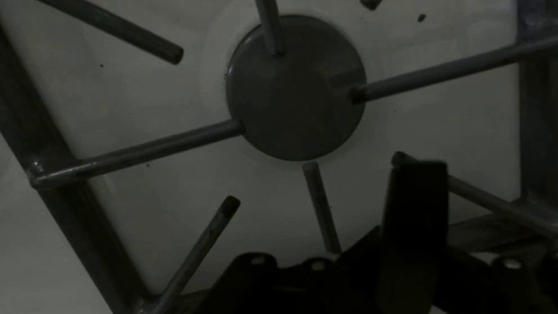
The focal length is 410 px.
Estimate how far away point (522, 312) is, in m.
0.096
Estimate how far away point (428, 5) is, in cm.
19.6
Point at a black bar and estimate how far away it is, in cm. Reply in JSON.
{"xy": [124, 158], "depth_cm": 18.1}
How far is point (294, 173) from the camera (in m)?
0.227
